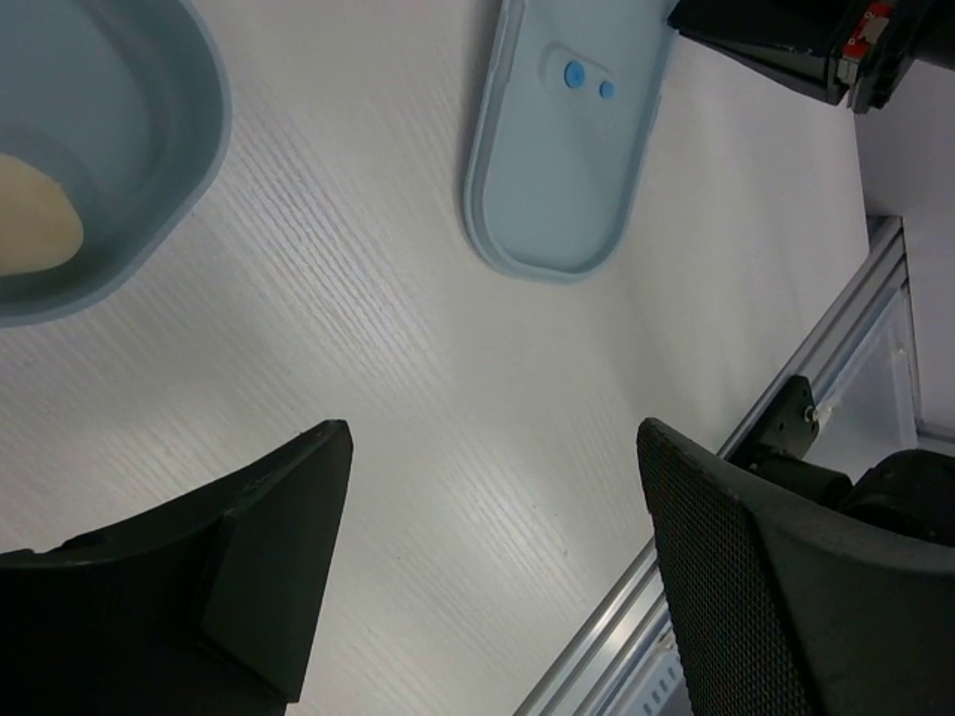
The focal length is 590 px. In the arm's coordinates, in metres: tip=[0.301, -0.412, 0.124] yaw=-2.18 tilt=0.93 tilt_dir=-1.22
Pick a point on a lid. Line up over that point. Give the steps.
Lid: at (572, 93)
Spot straight below the gripper: (329, 374)
Gap right in the picture ≈ 0.126 m
Gap up in the picture ≈ 0.127 m
Picture right, in the arm's axes = (cos(yaw), sin(yaw)) = (cos(-2.18), sin(-2.18)) = (-0.572, -0.820)
Picture up, in the arm's axes = (-sin(yaw), cos(yaw)) = (0.820, -0.572)
Move = gap right * picture right + gap up * picture up = 0.126 * (-0.572, -0.820) + 0.127 * (0.820, -0.572) = (0.032, -0.176) m
Goal = tip + move = (0.301, -0.412) + (0.032, -0.176) = (0.333, -0.588) m
Length of the move = sqrt(0.032^2 + (-0.176)^2) = 0.179 m
Lined up already (within 0.02 m)? 0.179 >= 0.02, so no
